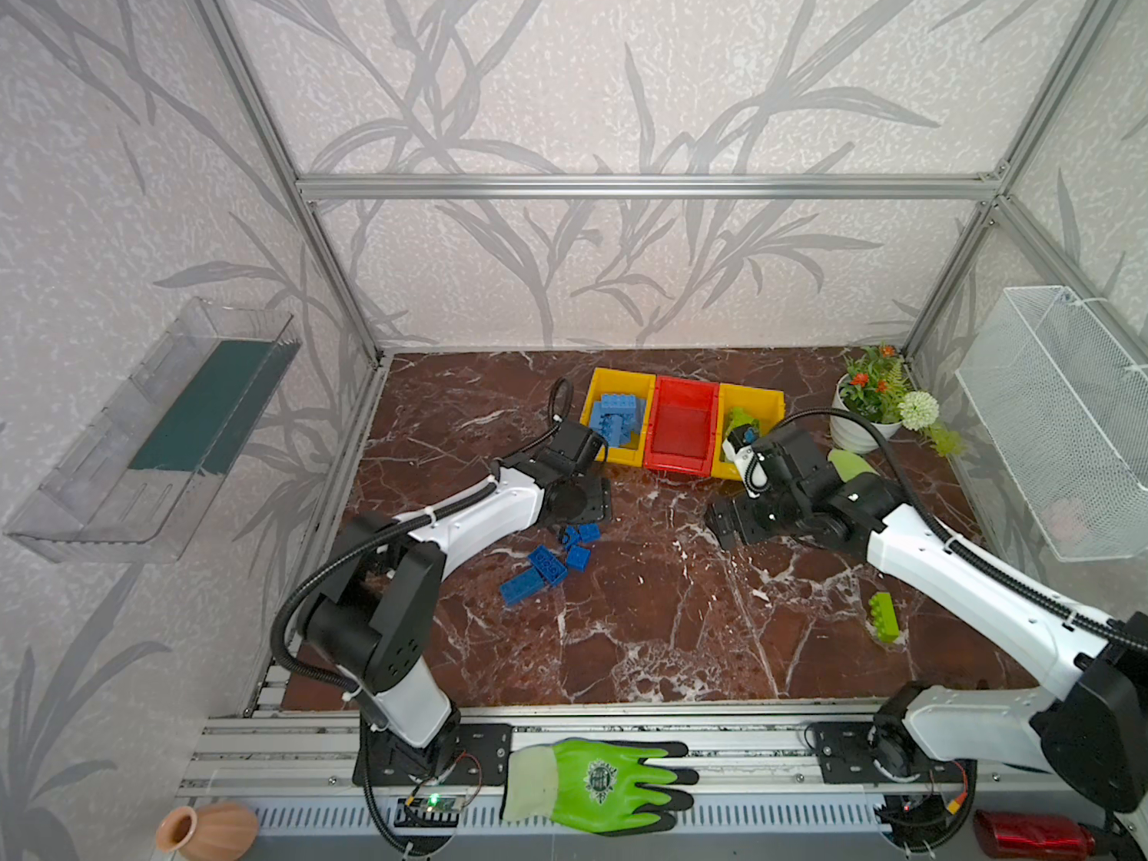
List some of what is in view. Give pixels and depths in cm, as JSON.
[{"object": "clear acrylic shelf", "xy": [129, 489], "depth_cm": 64.9}, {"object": "green lego brick near base", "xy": [883, 613], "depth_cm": 84.2}, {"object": "terracotta vase", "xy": [204, 828], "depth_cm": 61.5}, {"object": "green black work glove", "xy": [589, 785], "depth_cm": 71.5}, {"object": "aluminium base rail", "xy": [273, 755], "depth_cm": 76.1}]
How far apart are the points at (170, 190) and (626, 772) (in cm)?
94.4
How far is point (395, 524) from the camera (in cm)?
49.8
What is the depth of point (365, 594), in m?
0.494
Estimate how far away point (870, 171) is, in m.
0.966
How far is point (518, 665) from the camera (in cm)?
82.5
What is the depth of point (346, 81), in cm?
84.7
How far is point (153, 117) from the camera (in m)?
0.696
